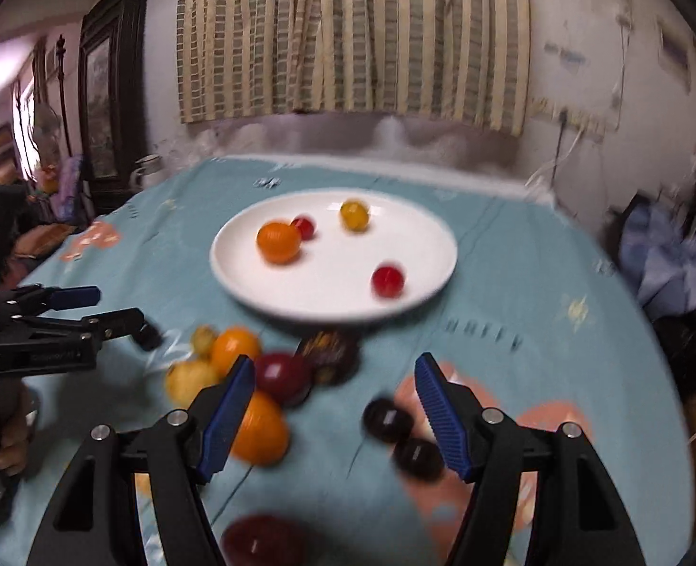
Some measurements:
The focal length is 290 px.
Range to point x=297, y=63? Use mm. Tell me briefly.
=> Point x=297, y=63 is at a depth of 778 mm.
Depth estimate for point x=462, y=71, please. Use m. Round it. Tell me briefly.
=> Looking through the camera, point x=462, y=71 is about 0.68 m away.
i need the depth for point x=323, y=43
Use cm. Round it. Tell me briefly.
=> Point x=323, y=43 appears at a camera distance of 71 cm.
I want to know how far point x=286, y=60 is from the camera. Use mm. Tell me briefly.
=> Measured from the camera, point x=286, y=60 is 784 mm away.
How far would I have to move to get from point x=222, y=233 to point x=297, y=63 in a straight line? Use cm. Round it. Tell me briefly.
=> Measured in 3D, the distance from point x=222, y=233 to point x=297, y=63 is 84 cm.
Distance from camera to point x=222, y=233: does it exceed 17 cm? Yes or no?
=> Yes
